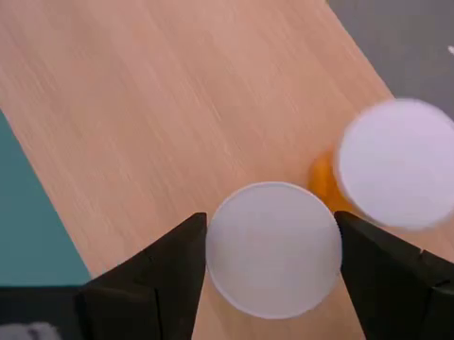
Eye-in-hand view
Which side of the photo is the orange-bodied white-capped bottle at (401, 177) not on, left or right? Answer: left
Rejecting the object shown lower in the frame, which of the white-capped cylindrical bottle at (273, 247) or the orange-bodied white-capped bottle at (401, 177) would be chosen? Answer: the orange-bodied white-capped bottle
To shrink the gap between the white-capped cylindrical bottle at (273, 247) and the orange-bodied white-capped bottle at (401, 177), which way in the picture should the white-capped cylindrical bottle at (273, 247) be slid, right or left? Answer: right
